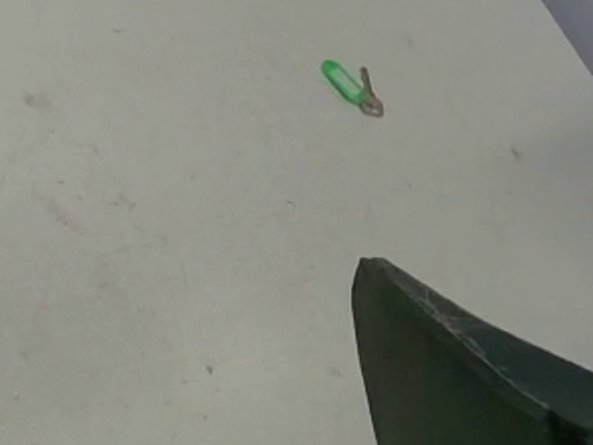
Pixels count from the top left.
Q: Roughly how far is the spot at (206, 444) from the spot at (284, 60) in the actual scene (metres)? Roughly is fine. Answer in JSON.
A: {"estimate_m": 0.33}
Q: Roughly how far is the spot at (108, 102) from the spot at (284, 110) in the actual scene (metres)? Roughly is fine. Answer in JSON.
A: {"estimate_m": 0.15}
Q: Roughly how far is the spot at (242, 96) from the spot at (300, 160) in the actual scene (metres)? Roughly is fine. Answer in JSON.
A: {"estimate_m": 0.07}
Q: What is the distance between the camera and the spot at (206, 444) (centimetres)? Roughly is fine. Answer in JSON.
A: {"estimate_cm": 49}
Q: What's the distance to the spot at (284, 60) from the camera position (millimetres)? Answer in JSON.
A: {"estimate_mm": 674}
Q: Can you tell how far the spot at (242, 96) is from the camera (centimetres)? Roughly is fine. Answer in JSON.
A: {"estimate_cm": 63}
